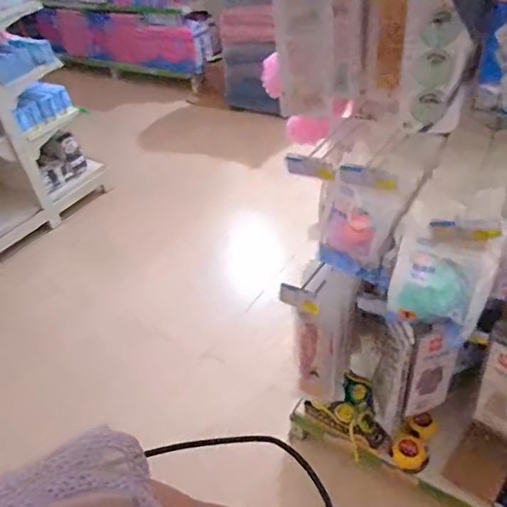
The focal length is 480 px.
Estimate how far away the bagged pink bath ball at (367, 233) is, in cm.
89.9
